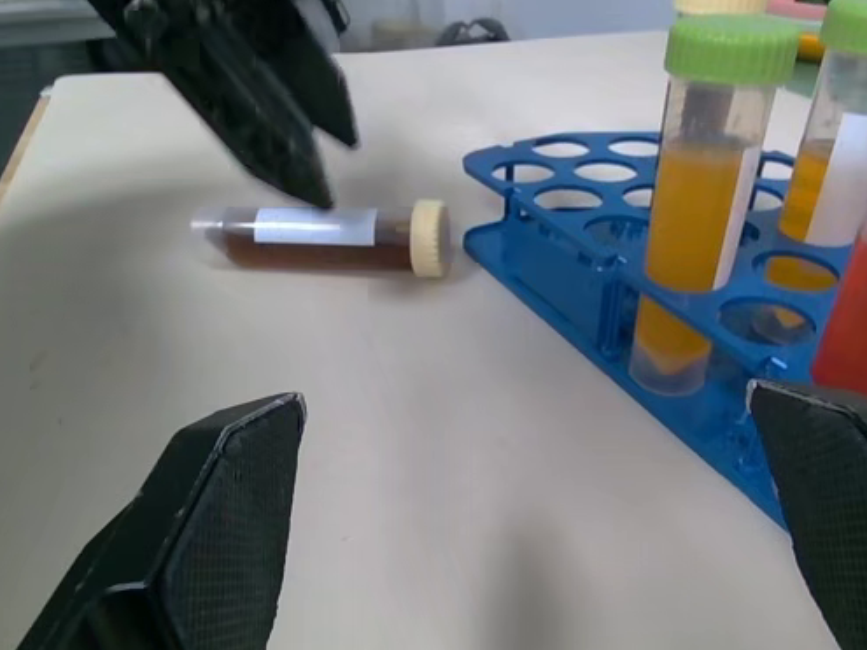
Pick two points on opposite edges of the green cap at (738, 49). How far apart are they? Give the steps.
Physical span ≈ 3.2 cm
Edge pixels: (668, 49), (796, 49)
Span in the image = 796 - 668 = 128 px
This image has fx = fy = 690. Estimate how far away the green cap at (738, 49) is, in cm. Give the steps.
Distance from the camera = focal length × physical span / span in the image = 690 × 3.2 / 128 = 17.2 cm
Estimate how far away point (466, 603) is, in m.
0.179
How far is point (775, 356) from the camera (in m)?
0.188
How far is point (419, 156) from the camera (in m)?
0.429
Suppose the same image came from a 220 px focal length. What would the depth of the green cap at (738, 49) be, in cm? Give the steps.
Distance from the camera = focal length × physical span / span in the image = 220 × 3.2 / 128 = 5.5 cm
